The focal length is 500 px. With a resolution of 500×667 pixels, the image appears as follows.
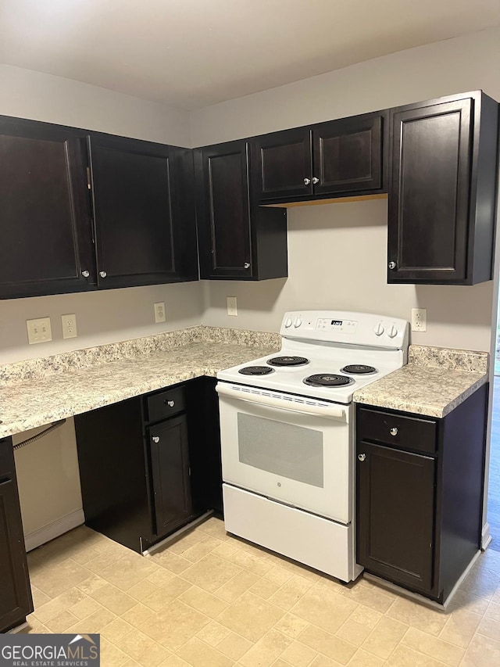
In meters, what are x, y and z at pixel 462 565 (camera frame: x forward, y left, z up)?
(2.26, -0.96, -1.04)

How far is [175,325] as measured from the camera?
3281mm

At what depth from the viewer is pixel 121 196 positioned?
2506 millimetres

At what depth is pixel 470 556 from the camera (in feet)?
7.70

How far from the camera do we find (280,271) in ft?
9.61

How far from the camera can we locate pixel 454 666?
179cm

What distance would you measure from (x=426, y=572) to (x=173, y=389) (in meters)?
1.38

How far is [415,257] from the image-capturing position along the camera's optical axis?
2.18 metres

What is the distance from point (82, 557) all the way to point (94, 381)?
91 cm

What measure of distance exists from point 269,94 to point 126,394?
1.87 meters

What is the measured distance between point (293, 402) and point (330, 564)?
75 centimetres

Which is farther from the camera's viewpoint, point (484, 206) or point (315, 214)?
point (315, 214)

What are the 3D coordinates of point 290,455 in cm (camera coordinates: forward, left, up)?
(230, -18, -56)

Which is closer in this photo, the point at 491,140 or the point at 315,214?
the point at 491,140

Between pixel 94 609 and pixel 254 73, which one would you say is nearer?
pixel 94 609

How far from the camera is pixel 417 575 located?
2.05 meters

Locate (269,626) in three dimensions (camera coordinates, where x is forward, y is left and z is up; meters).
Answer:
(2.02, -0.08, -1.18)

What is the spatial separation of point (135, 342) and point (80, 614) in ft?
4.71

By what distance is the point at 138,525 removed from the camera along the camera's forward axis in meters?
2.52

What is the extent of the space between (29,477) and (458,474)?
2.07 m

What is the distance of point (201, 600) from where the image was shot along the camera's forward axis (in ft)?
7.18
